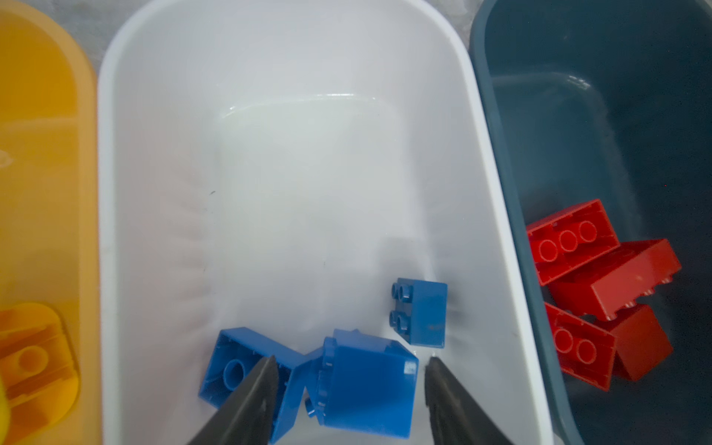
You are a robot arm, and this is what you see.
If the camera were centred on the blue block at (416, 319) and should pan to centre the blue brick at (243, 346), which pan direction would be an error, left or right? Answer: right
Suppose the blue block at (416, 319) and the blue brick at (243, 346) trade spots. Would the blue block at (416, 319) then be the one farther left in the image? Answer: yes
